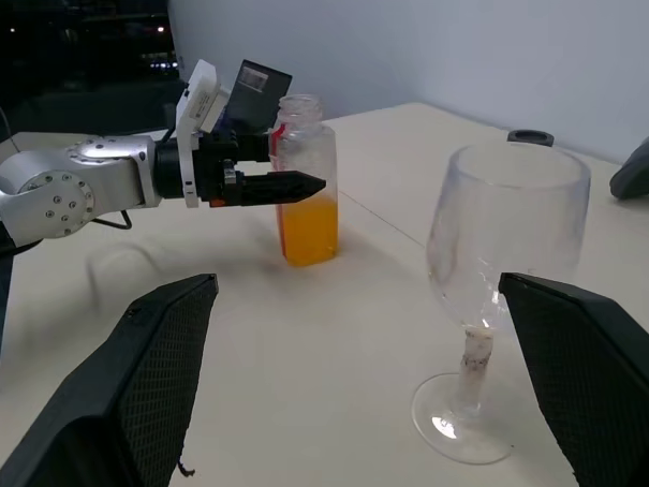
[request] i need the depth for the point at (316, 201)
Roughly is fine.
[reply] 15 in
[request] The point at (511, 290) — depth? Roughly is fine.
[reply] 4 in
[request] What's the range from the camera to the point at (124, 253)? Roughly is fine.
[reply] 17 in
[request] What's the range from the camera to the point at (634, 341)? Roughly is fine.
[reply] 3 in
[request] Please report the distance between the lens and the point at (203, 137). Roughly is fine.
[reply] 14 in
